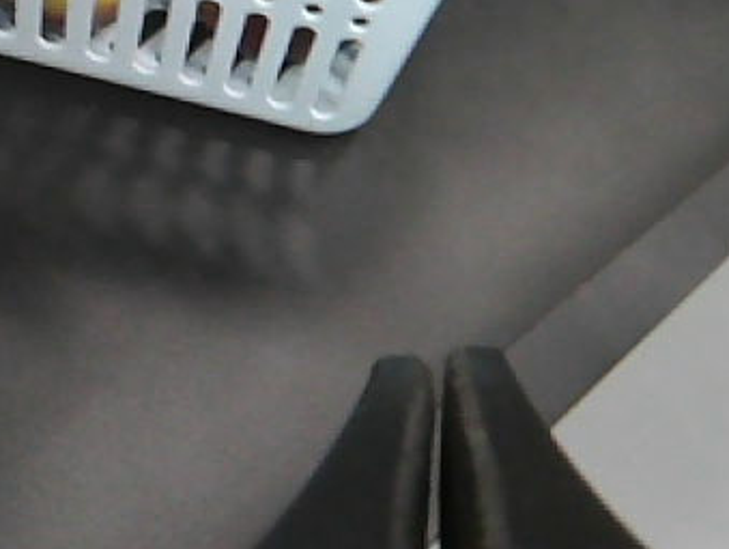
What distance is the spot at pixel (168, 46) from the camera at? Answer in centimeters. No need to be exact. The spot at pixel (168, 46) sits about 37 centimeters away.
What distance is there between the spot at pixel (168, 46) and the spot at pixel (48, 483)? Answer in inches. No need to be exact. About 6 inches apart.
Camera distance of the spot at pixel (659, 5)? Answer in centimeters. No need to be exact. It's 54 centimeters away.
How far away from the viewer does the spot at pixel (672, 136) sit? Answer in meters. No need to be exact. 0.48 meters.
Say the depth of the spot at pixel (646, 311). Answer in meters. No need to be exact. 0.34 meters from the camera.
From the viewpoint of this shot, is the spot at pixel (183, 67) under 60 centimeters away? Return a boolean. True
